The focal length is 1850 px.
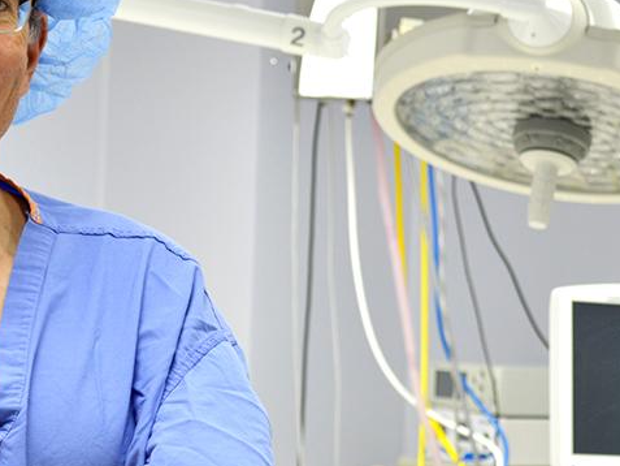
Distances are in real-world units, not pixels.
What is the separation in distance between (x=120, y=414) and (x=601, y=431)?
2089 mm

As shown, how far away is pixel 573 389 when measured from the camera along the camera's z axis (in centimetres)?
341

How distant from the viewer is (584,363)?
3430 millimetres

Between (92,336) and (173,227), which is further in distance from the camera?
(173,227)

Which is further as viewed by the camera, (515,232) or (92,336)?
(515,232)

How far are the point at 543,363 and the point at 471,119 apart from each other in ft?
12.1

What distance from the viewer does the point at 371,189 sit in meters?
5.78

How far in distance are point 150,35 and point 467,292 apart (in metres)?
1.31

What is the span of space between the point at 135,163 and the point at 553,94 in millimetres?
4378

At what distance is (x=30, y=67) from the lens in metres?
1.53

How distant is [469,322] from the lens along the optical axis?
5731mm

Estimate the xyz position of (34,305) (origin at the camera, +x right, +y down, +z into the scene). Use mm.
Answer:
(-222, 58, 1480)

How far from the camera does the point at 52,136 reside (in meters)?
5.99

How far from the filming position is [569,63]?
64.4 inches

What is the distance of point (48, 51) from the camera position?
162 cm

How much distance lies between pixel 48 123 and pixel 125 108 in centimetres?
26

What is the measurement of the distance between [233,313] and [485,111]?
3921 millimetres

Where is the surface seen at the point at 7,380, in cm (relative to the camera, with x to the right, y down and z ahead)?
(-23, 11, 143)

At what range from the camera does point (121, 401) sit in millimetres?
1460

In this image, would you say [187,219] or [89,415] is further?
[187,219]

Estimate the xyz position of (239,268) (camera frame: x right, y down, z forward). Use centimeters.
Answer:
(-21, 11, 564)
